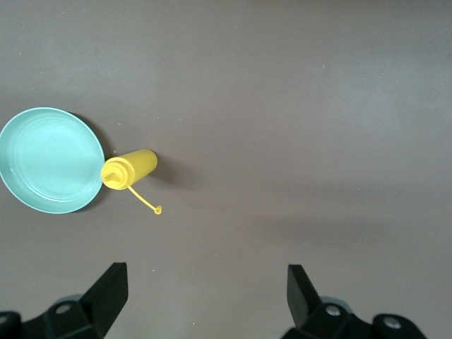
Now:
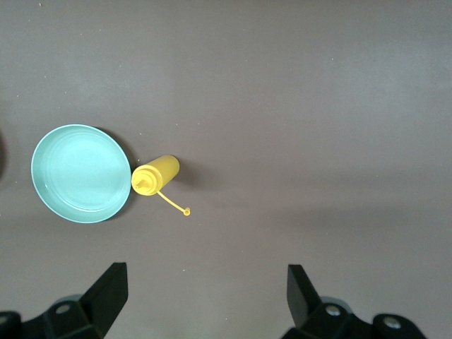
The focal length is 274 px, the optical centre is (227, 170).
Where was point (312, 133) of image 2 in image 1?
[297, 140]
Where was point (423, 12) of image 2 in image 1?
[416, 29]
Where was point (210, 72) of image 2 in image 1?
[197, 67]
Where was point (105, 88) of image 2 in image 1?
[85, 73]
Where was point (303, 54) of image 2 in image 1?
[294, 58]
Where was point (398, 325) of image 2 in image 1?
on the gripper
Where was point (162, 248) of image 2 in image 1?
[132, 245]
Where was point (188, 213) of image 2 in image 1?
[159, 212]
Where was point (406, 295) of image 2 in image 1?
[376, 311]
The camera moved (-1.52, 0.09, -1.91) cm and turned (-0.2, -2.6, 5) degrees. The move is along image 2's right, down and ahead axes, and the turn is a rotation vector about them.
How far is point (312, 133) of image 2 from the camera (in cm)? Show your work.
Same point in image 1: (297, 140)
Lens distortion: small
Without the rotation = (297, 140) rotated by (0.2, 2.6, -5) degrees = (307, 132)
Disparity in x = 307 - 312 = -5 px, too small to triangulate
Depth ≈ 53.0 cm
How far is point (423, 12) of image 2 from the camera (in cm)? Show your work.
Same point in image 1: (416, 29)
Lens distortion: small
Without the rotation = (416, 29) rotated by (0.2, 2.6, -5) degrees = (422, 6)
Disparity in y = 6 - 12 = -6 px, too small to triangulate
Depth ≈ 48.4 cm
